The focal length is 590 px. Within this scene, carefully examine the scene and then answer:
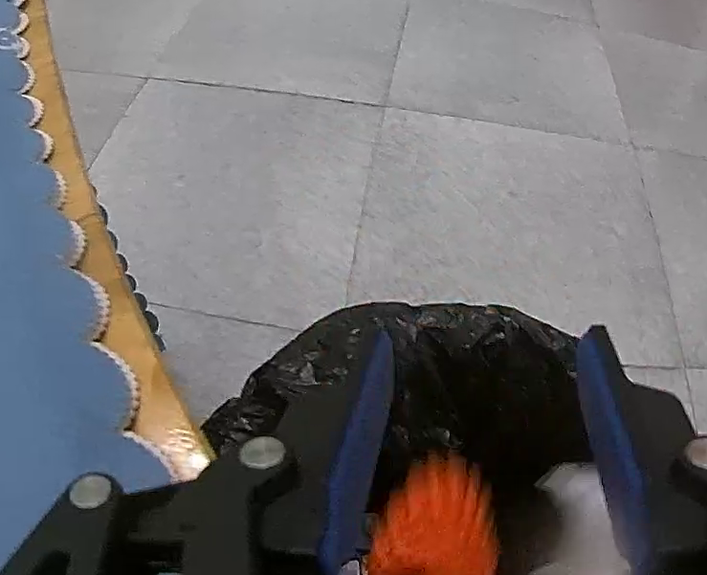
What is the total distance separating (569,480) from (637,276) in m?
0.494

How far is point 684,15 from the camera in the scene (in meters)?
1.399

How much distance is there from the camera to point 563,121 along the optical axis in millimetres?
1059

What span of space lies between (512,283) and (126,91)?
0.814 meters

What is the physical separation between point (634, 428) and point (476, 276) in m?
0.772

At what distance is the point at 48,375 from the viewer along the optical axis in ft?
0.599

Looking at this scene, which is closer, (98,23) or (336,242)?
(336,242)

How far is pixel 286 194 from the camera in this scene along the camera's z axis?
92.2 cm

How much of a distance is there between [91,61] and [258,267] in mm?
683

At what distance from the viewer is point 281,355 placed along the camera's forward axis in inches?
16.36

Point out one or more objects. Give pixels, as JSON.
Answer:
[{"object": "crinkled black plastic bag", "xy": [330, 369]}, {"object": "orange foam-net fruit sleeve", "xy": [430, 570]}]

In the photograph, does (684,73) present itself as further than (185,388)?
Yes

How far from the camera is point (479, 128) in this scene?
1.033m

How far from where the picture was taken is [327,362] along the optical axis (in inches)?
16.01

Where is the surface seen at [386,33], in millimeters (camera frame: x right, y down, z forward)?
(59, -557, 1211)

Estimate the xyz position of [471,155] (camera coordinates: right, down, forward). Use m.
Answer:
(0.202, -0.229, 0.988)

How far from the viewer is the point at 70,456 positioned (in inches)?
6.58

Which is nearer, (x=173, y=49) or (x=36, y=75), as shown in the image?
(x=36, y=75)
